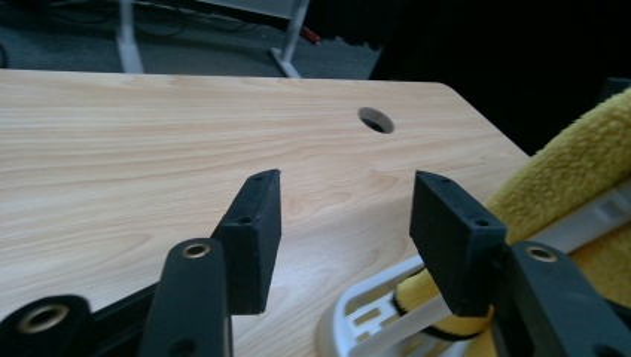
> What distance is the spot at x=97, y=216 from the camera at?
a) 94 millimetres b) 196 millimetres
b
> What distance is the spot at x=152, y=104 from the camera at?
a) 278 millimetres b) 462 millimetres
a
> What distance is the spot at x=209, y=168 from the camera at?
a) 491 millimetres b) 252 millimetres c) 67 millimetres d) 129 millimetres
b
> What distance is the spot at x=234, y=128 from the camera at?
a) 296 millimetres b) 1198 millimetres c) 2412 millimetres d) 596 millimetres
a
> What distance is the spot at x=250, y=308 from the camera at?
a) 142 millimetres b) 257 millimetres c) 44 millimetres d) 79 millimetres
d
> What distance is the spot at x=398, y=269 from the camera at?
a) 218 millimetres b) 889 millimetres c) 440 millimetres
a
